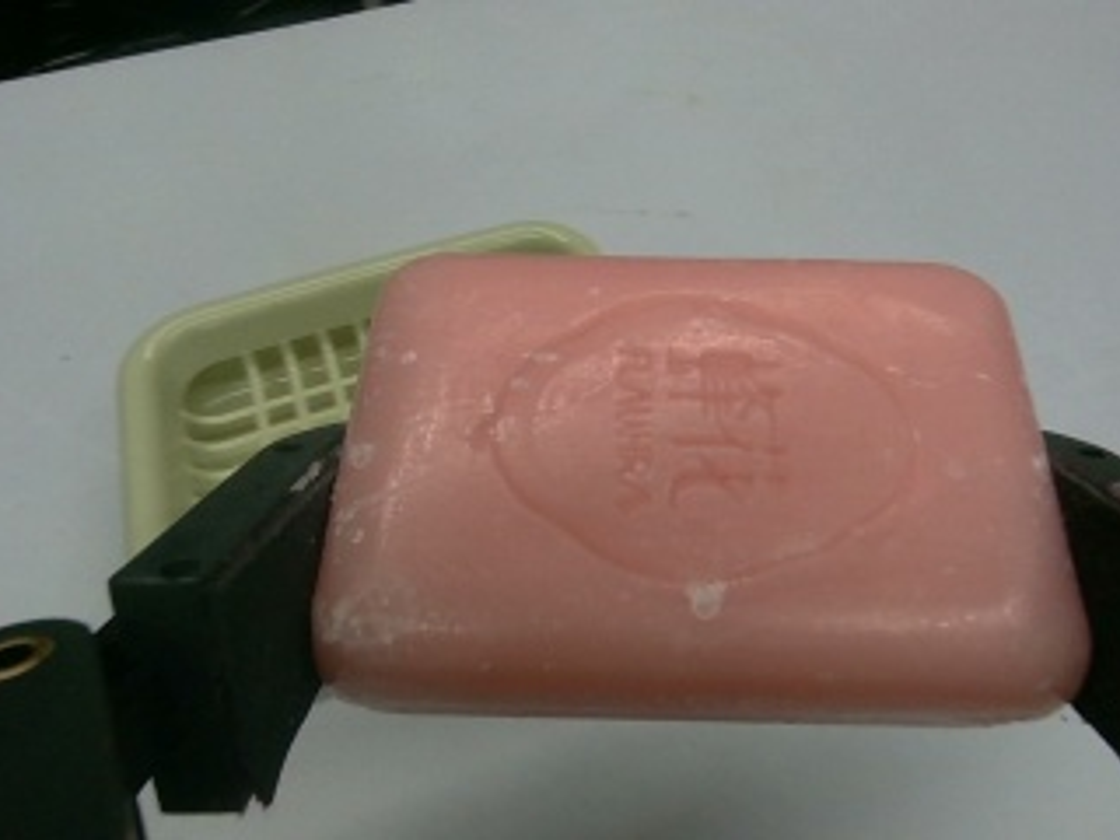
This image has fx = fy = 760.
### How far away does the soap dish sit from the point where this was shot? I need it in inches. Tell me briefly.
Around 7.7 inches.

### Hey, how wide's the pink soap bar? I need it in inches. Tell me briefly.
1.9 inches, roughly.

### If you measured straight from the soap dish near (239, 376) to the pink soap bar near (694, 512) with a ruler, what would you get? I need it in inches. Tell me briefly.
6.4 inches or so.

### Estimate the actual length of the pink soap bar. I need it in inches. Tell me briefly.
It comes to about 2.8 inches.

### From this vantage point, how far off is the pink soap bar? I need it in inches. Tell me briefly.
Approximately 2.9 inches.

